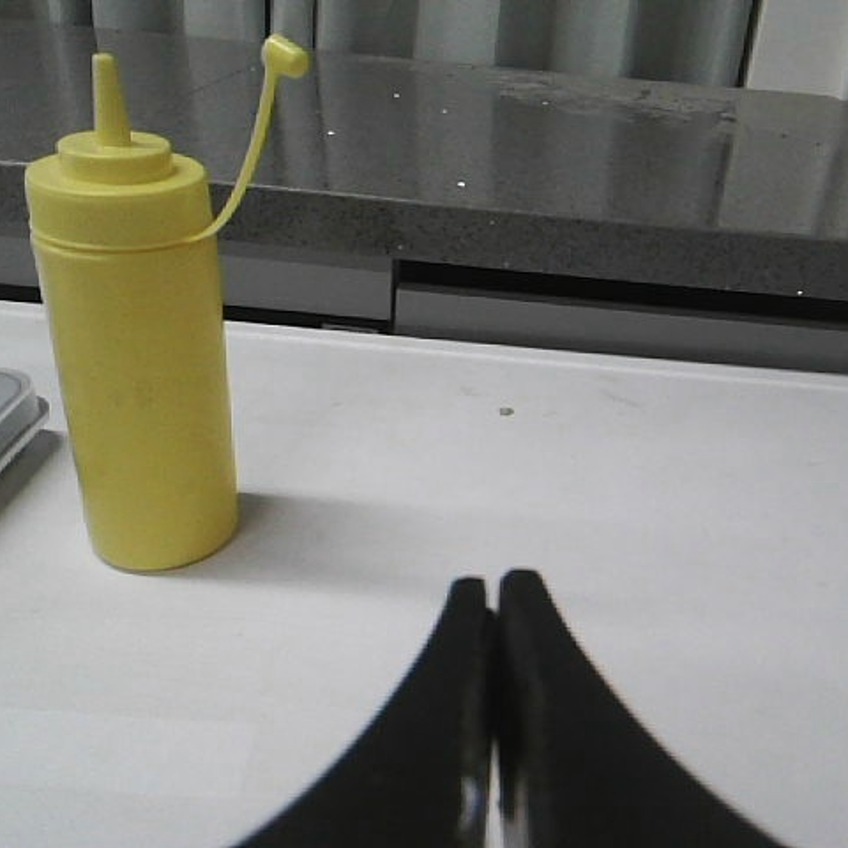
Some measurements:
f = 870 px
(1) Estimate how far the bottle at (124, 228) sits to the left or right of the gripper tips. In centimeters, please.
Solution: Left 13.0 centimeters
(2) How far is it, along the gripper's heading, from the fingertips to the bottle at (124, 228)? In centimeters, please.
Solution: 20.0 centimeters
